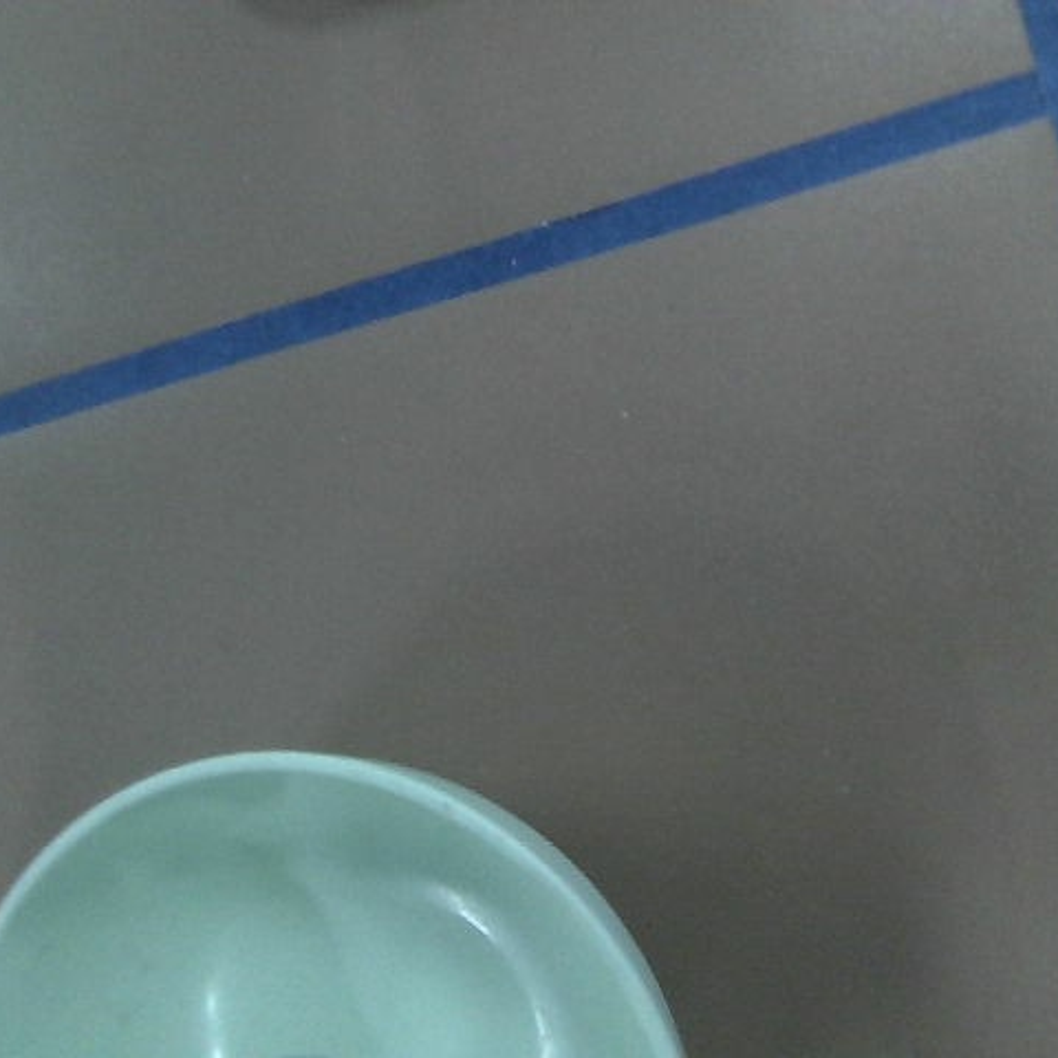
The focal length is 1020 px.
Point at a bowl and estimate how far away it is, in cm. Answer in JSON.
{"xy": [252, 904], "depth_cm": 21.2}
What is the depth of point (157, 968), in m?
0.207
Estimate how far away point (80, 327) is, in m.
0.247
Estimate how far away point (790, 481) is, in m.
0.206
